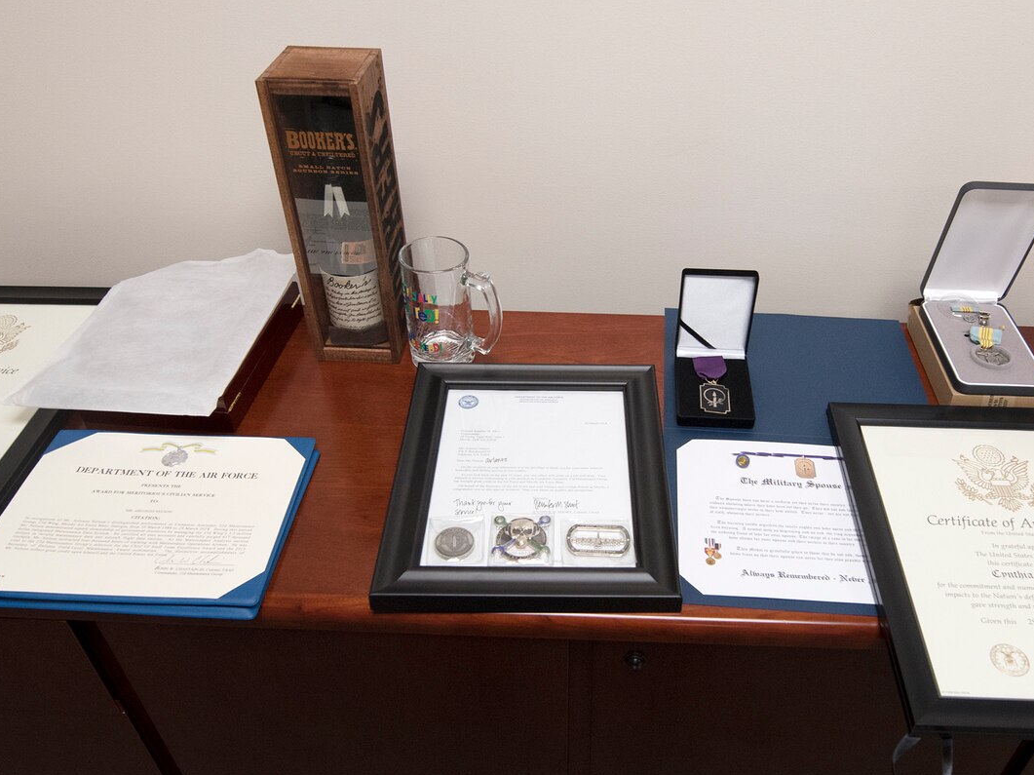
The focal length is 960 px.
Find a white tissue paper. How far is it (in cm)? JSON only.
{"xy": [164, 338], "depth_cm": 102.9}
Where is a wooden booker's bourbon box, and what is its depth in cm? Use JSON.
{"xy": [339, 194], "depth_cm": 97.4}
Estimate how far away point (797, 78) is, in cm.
105.9
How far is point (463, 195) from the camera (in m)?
1.17
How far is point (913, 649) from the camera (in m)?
0.79
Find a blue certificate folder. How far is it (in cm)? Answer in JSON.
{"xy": [138, 603], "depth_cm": 82.9}
